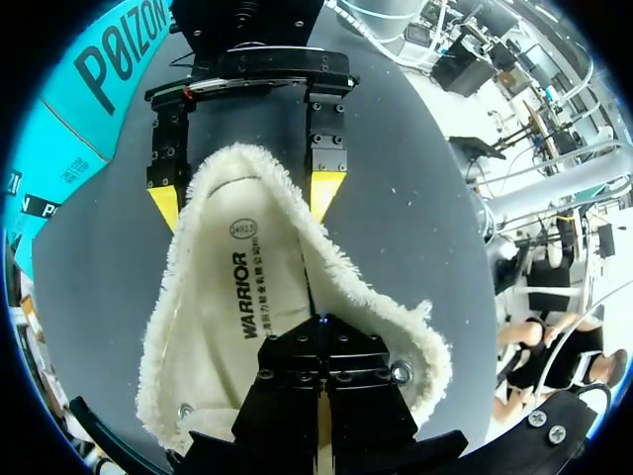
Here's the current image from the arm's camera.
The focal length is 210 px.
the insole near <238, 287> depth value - 113mm
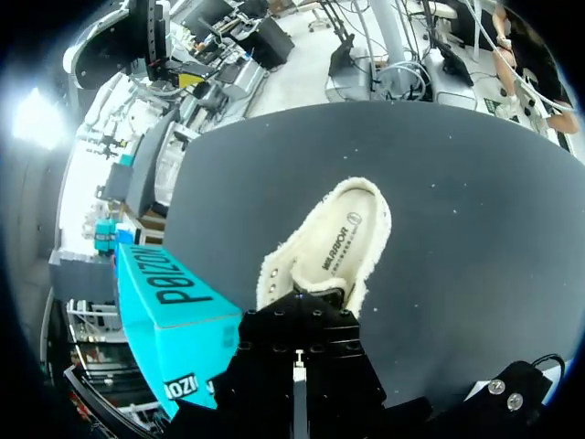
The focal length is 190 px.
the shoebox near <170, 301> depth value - 232mm
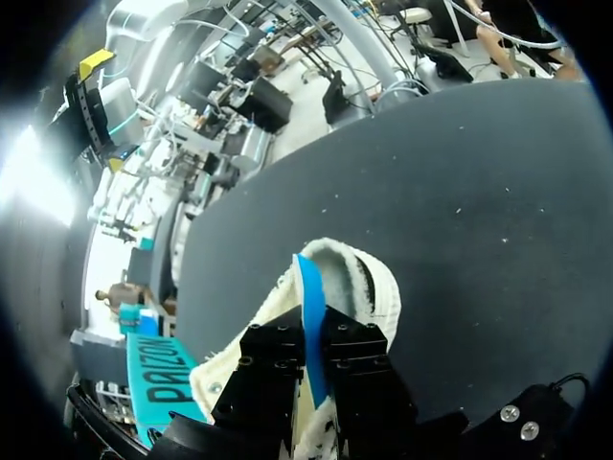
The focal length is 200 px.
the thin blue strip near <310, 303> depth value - 101mm
